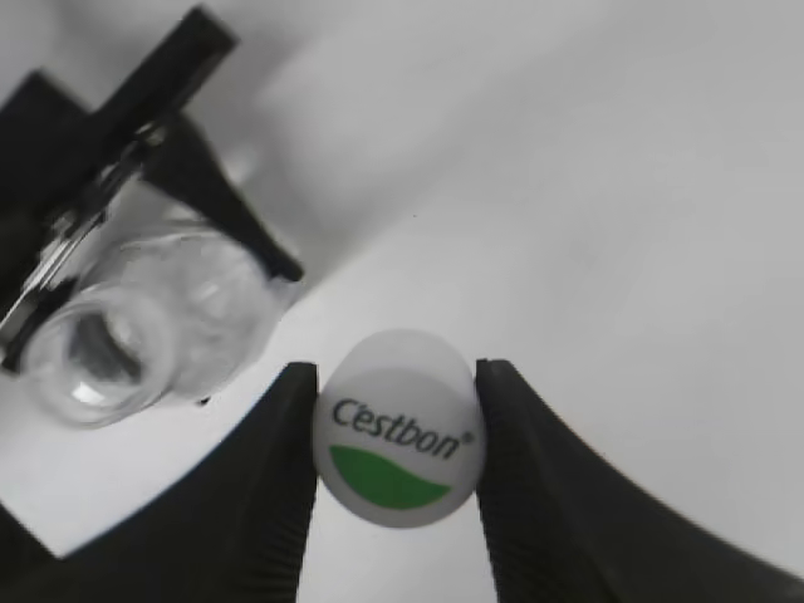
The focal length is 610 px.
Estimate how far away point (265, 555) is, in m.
0.07
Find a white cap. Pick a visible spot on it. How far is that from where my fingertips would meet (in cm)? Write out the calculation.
Where the fingertips would meet: pixel (398, 407), depth ≈ 12.1 cm
White cap: pixel (400, 429), depth ≈ 10.5 cm
Ahead = object depth - fingertip depth = 10.5 - 12.1 = -1.6 cm
Right of the fingertips ≈ 0.0 cm
Down from the fingertips ≈ 0.0 cm
Total distance = √(ahead² + right² + down²) = √((-1.6)² + 0.0² + 0.0²) = 1.6 cm
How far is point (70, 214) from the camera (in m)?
0.22
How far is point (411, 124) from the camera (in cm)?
31.0
